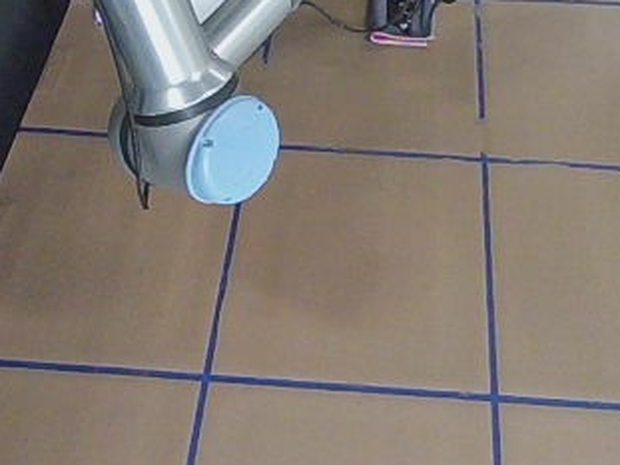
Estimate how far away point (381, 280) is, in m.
1.106
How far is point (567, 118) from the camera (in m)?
1.288
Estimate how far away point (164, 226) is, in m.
1.160
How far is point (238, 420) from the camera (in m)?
0.987
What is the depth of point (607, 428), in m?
0.979
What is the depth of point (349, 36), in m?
1.398
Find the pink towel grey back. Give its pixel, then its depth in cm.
(409, 40), 139.4 cm
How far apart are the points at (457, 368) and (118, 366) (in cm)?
47.5
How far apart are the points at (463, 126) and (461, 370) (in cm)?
43.4
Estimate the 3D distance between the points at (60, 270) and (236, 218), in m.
0.274
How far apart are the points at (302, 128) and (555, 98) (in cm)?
45.3
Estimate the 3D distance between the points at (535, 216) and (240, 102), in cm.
60.7
